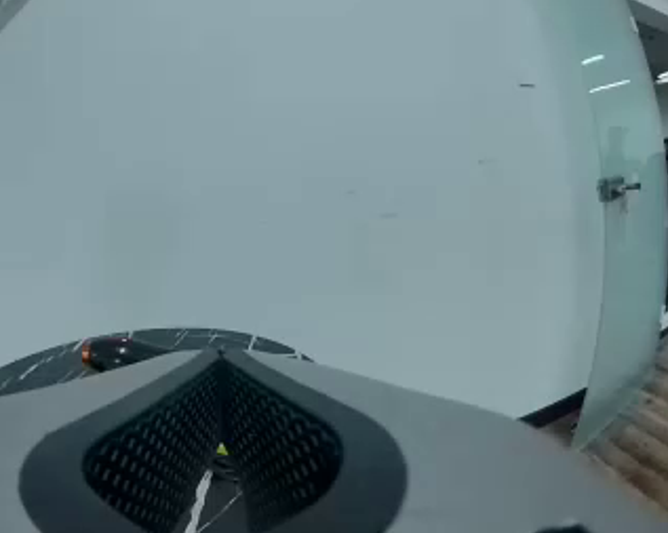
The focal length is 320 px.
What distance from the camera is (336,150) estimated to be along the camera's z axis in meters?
0.918

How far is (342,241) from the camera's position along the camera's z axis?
96.9cm

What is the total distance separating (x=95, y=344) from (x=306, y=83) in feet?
2.941

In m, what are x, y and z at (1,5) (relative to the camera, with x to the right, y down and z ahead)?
(-1.168, -0.926, 0.472)

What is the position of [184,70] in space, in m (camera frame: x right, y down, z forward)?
(-0.426, -0.586, 0.755)

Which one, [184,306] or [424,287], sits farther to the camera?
[424,287]

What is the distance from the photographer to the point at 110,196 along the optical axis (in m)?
0.767

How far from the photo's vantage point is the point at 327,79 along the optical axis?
34.36 inches

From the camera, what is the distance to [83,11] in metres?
0.608

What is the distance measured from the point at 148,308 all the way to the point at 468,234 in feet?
3.403

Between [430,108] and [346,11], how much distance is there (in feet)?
1.384

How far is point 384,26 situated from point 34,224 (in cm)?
134.0

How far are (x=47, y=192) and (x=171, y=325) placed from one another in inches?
23.18

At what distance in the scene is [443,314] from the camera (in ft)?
3.613

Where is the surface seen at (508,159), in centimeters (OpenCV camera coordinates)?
(62.8, -34.1, 107.2)

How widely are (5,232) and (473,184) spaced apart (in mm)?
1574

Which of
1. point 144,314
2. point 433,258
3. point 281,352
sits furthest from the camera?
point 433,258

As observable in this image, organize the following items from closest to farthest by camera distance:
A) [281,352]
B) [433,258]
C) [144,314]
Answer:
[281,352]
[144,314]
[433,258]

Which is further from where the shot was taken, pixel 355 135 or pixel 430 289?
pixel 430 289

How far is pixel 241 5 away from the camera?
0.759 m

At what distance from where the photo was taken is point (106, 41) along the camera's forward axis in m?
0.661

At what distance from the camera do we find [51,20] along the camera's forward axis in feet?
1.889

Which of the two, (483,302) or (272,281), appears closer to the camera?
(272,281)
